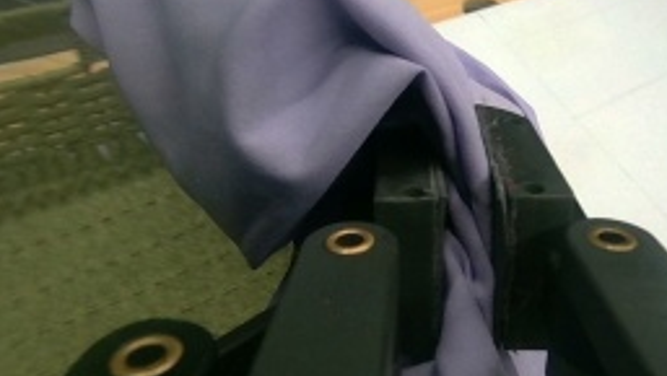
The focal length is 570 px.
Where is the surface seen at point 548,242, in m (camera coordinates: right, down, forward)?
(0.033, 0.008, 0.082)

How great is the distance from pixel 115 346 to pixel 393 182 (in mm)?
44

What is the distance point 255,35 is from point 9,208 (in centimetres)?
33.7

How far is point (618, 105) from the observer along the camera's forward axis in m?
0.50

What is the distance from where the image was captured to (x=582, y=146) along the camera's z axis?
46.5cm

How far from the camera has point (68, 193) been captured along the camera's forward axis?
1.285 ft

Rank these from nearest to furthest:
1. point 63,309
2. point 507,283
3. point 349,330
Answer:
point 349,330
point 507,283
point 63,309

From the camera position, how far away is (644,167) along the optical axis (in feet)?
1.50

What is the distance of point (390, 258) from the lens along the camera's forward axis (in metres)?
0.07

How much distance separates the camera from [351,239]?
0.08 metres

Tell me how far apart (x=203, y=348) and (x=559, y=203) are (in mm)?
54

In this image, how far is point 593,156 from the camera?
46.0 centimetres

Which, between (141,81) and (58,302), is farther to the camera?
(58,302)

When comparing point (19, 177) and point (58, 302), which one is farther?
point (19, 177)

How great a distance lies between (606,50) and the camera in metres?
0.54

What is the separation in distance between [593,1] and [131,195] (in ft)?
1.65

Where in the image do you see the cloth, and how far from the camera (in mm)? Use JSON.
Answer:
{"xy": [263, 76], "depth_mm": 104}

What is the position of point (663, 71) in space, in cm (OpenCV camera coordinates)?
(33.7, -12.0, 53.2)
